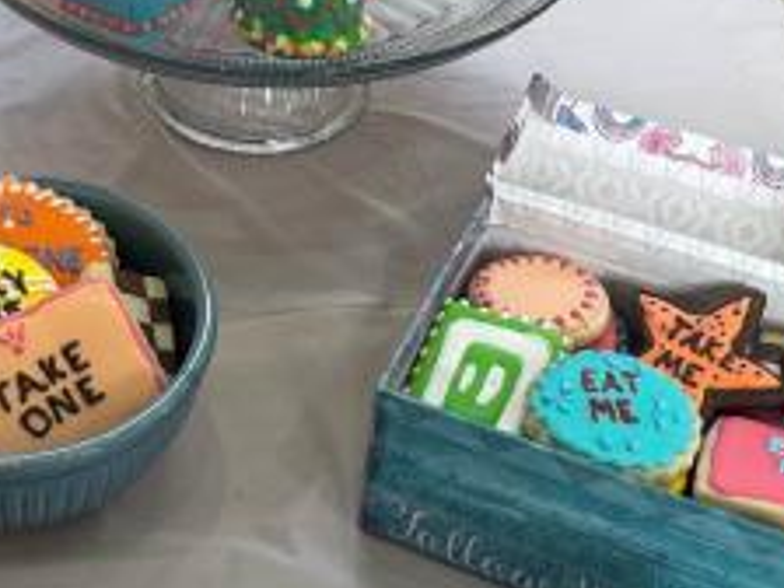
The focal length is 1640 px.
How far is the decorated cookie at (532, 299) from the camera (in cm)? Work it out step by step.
Opposite edges: (471, 275), (617, 342)
Actual size ≈ 8.0 cm
Size in pixels = √((617 - 471)² + (342 - 275)²) = 161 px
Distance = focal length × actual size / size in pixels = 1640 × 8.0 / 161 = 81.5 cm
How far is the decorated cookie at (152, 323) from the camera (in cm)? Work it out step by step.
Opposite edges: (121, 270), (172, 372)
Actual size ≈ 5.6 cm
Size in pixels = √((172 - 121)² + (372 - 270)²) = 114 px
Distance = focal length × actual size / size in pixels = 1640 × 5.6 / 114 = 80.6 cm
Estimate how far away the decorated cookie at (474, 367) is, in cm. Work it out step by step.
Opposite edges: (422, 340), (533, 387)
Actual size ≈ 5.6 cm
Size in pixels = √((533 - 422)² + (387 - 340)²) = 121 px
Distance = focal length × actual size / size in pixels = 1640 × 5.6 / 121 = 75.9 cm
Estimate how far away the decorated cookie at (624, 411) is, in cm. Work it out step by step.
Opposite edges: (535, 381), (700, 444)
Actual size ≈ 7.8 cm
Size in pixels = √((700 - 535)² + (444 - 381)²) = 177 px
Distance = focal length × actual size / size in pixels = 1640 × 7.8 / 177 = 72.3 cm
